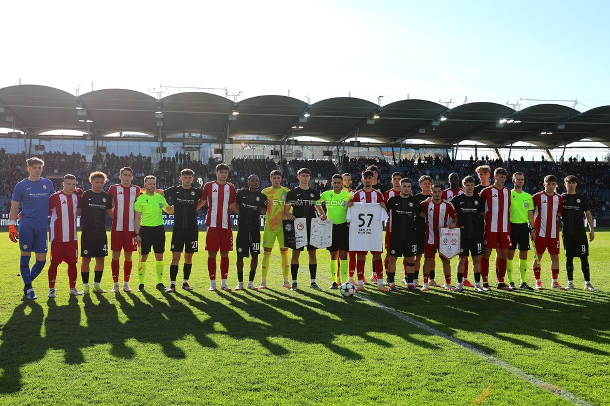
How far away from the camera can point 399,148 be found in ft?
138

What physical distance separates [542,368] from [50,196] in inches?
278

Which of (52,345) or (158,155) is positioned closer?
(52,345)

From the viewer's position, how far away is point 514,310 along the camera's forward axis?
6293 millimetres

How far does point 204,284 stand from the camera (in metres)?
8.41

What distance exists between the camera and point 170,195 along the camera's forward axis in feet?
25.8

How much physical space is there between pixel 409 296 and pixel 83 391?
198 inches

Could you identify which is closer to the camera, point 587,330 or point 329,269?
point 587,330

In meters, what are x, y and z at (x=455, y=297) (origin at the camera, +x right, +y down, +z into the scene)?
(2.31, 1.45, 7.32)

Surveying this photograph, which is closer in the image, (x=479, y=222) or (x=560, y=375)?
(x=560, y=375)

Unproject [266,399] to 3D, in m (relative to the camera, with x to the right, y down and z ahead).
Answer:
(-0.27, 1.39, 3.37)

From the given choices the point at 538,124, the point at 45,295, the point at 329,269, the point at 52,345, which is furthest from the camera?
the point at 538,124

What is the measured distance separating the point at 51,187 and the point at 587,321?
7514 millimetres

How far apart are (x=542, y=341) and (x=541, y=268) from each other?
268 inches

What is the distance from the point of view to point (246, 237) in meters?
7.95

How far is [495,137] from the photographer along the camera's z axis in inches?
1630

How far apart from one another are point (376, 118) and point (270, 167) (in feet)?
32.2

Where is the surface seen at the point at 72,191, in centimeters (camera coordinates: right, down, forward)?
(-368, -18, 756)

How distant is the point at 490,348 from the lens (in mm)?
4520

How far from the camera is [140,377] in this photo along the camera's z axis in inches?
148

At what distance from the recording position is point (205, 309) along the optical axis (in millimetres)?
6332

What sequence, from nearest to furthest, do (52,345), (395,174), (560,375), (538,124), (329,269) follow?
(560,375) < (52,345) < (395,174) < (329,269) < (538,124)

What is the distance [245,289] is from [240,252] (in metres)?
0.63
